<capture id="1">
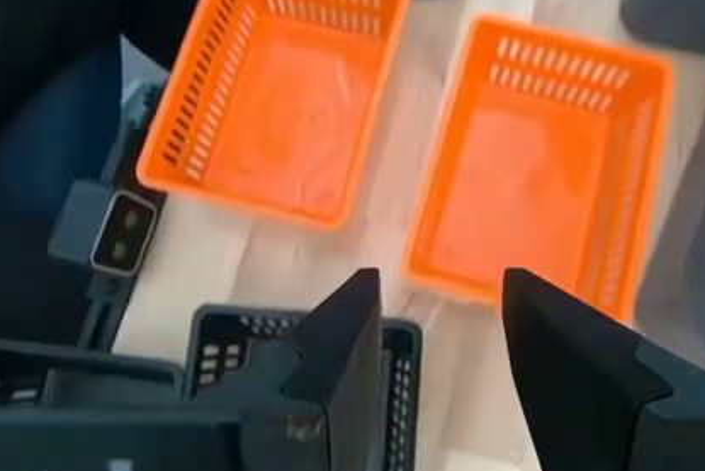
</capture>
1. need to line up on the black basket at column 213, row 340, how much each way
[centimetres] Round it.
10 cm left / 11 cm down
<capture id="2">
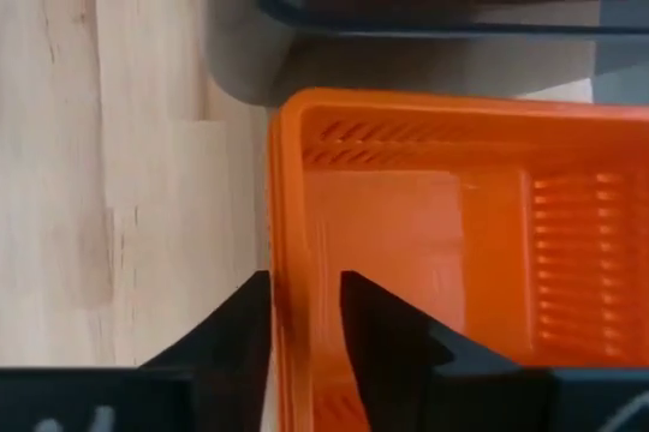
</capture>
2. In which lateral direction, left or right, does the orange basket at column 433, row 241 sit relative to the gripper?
right
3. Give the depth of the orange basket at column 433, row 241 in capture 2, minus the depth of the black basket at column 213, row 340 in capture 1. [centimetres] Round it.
-9 cm
